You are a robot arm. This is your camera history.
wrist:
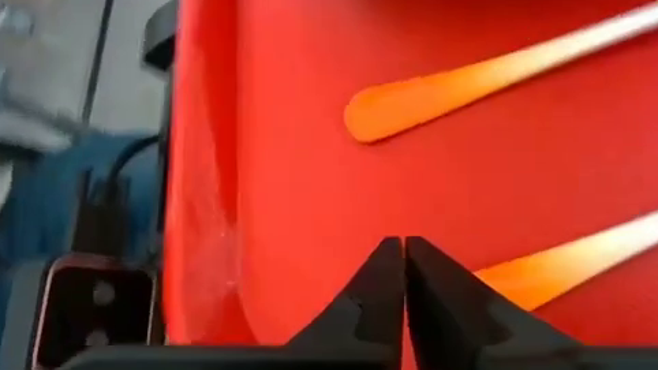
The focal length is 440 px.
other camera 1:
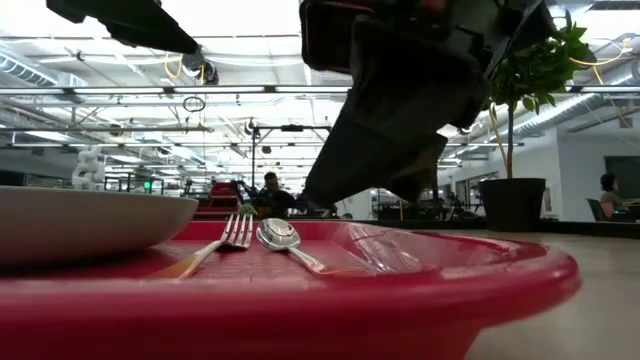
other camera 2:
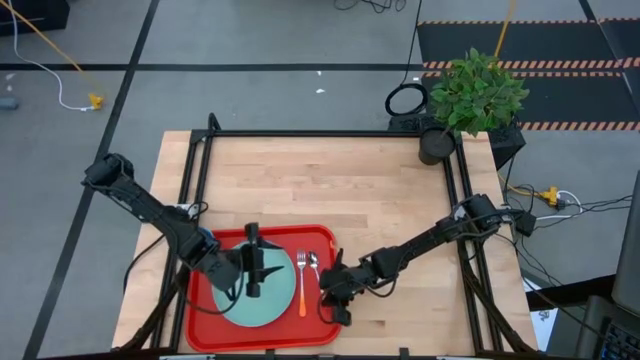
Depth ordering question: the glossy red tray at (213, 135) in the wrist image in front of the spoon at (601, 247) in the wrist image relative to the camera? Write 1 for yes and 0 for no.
0
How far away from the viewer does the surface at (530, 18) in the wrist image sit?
0.136m
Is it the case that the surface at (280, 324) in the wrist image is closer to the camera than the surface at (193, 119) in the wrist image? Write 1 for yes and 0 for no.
1
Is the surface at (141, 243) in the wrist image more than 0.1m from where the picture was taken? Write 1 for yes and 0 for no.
1
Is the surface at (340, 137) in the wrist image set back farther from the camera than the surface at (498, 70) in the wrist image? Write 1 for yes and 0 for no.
1
